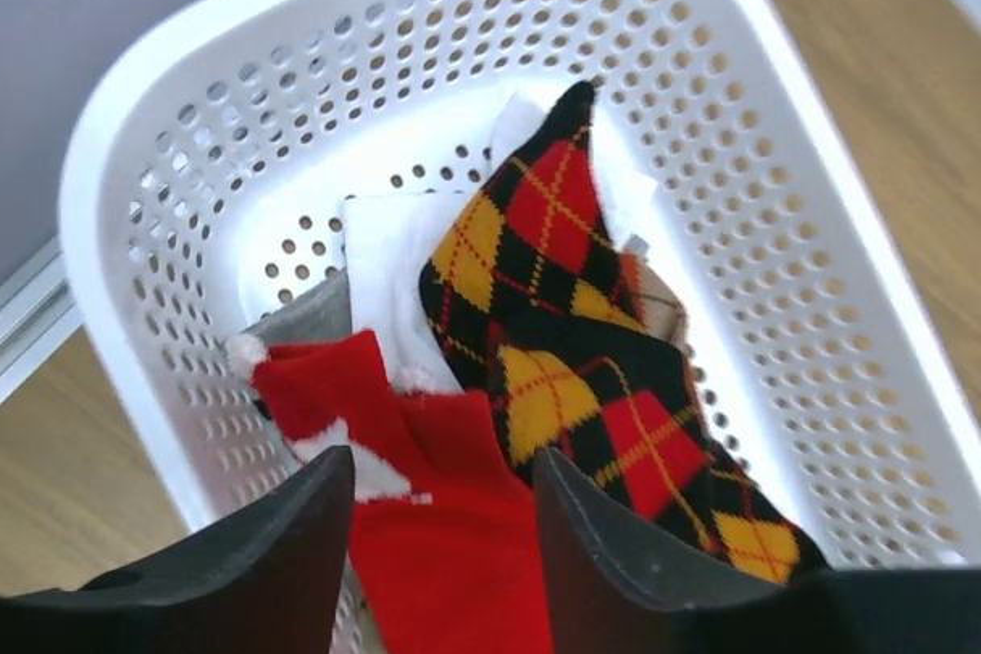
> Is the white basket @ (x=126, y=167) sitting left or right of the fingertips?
left
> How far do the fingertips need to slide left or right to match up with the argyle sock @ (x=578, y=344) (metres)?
0.046 metres to the right
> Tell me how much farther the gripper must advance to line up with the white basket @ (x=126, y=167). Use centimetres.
8.0 centimetres
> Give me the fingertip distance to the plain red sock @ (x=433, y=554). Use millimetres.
89 millimetres
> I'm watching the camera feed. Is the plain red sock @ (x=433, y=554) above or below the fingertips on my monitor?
below
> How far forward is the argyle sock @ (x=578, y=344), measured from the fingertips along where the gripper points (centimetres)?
7.5 centimetres
